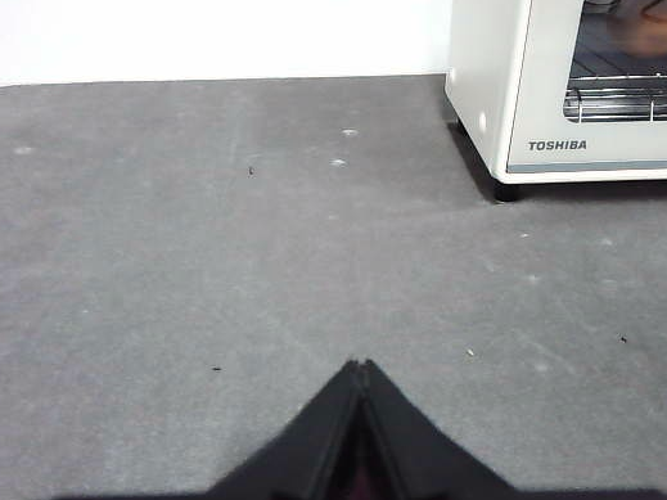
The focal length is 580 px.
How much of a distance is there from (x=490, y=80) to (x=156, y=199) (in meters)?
0.269

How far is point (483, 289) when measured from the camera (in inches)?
13.96

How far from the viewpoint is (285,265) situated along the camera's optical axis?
0.383 m

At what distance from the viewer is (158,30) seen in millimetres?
704

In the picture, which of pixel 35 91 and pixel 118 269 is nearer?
pixel 118 269

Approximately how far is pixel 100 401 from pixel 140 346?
4.0 cm

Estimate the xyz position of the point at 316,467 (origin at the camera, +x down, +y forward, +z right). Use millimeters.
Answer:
(31, 84, -2)

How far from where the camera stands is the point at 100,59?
2.363 feet

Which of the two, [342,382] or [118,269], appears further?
[118,269]

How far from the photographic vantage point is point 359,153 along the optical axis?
53.7cm

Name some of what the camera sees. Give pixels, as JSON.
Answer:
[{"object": "oven", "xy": [607, 62]}, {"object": "potato", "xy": [653, 32]}]

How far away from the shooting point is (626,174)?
0.419m

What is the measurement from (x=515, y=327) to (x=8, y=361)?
0.273m

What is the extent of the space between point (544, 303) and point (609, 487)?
0.124 meters

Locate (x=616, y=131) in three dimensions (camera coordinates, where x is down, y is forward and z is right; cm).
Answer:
(-8.2, 40.2, 19.7)

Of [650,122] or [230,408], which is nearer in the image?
[230,408]

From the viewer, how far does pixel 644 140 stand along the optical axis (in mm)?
406

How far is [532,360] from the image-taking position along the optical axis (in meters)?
0.301
